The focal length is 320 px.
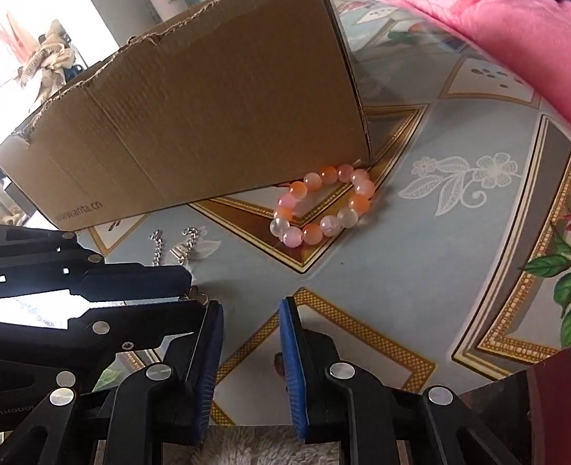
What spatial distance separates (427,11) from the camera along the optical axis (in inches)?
14.22

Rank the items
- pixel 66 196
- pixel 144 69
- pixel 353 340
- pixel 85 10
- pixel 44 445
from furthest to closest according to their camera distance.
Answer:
pixel 85 10 > pixel 66 196 > pixel 144 69 > pixel 353 340 > pixel 44 445

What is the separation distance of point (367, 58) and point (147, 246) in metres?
0.261

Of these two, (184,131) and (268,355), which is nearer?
(268,355)

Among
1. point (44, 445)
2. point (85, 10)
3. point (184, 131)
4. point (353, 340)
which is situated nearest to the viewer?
point (44, 445)

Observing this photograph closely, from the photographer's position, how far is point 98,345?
0.096 m

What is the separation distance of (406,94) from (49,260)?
0.783ft

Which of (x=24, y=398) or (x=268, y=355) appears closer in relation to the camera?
(x=24, y=398)

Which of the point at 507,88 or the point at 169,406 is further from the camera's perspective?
the point at 507,88

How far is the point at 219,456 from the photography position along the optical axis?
103 mm

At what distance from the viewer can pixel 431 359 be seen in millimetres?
96

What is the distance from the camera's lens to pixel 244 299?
14.6 cm

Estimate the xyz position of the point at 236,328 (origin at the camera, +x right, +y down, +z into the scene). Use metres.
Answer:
(-0.021, 0.043, 0.137)

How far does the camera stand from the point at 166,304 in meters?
0.128

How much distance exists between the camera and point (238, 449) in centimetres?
10.2

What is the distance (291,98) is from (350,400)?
0.436ft

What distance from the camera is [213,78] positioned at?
14.3 cm

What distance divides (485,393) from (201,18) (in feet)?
0.597

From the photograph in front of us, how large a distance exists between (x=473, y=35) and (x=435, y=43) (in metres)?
0.077

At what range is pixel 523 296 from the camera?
0.086 metres

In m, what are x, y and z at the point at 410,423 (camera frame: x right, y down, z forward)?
(0.033, 0.048, 0.066)

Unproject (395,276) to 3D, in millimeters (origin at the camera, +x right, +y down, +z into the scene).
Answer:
(45, 18, 124)

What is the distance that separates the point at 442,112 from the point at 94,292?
0.215 meters
